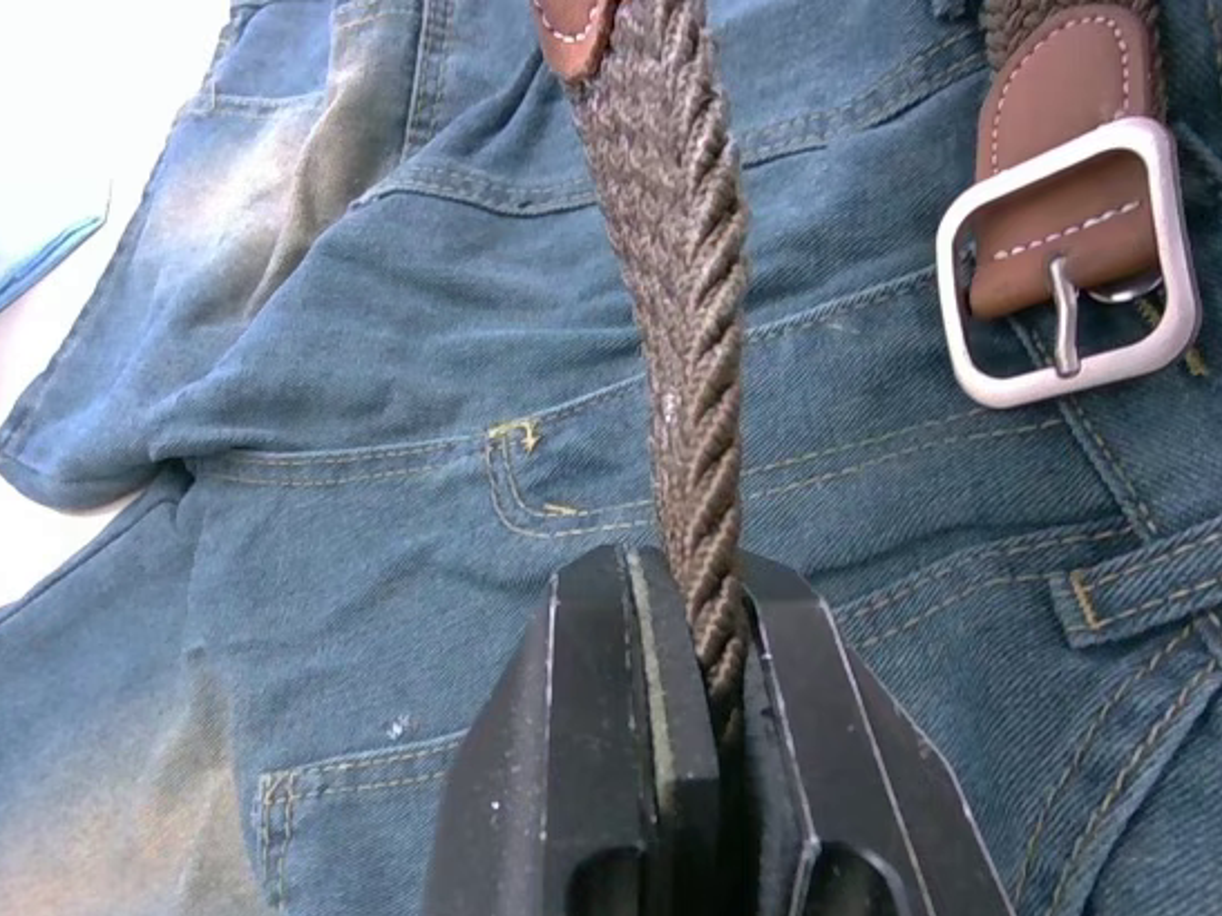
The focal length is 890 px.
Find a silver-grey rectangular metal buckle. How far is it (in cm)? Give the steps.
Pixel: (1135, 135)
Edge pixels: (942, 293), (1185, 234)
Size in the image = sqrt((1185 - 942)^2 + (293 - 234)^2) = 250 px
Real size: about 4.1 cm
Depth = focal length * real size / size in the image = 890 * 4.1 / 250 = 14.6 cm
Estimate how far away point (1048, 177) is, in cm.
15.5
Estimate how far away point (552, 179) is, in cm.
27.0
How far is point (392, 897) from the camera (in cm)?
20.7
